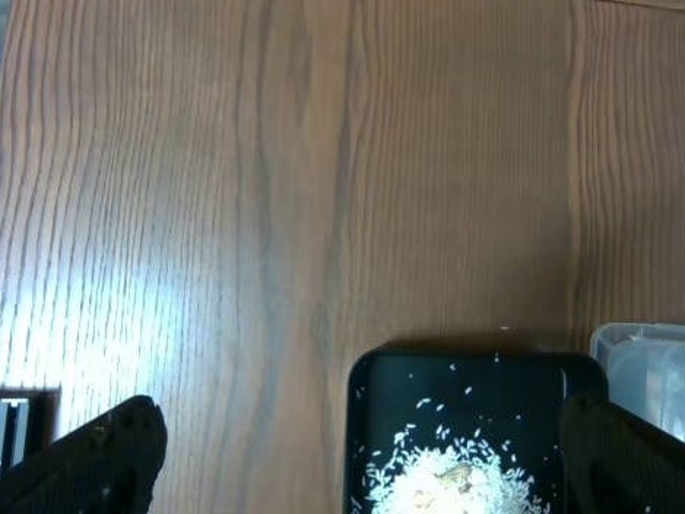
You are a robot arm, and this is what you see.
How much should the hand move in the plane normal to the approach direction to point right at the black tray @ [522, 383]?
It's 5.1 inches right and 7.2 inches down.

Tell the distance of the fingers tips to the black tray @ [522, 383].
Estimated at 12.3 inches.

